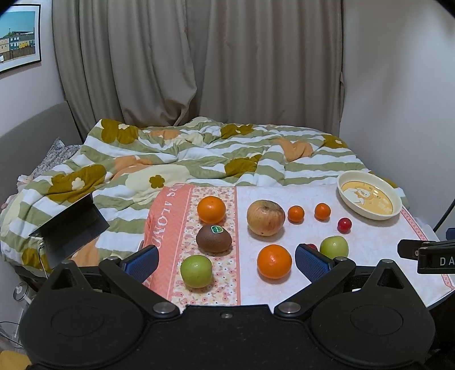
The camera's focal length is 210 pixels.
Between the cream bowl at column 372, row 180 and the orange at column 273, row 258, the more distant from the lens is the cream bowl.
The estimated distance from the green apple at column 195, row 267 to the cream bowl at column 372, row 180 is 54.8 centimetres.
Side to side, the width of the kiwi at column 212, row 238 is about 6.4 centimetres.
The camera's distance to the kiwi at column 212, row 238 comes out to 36.2 centimetres.
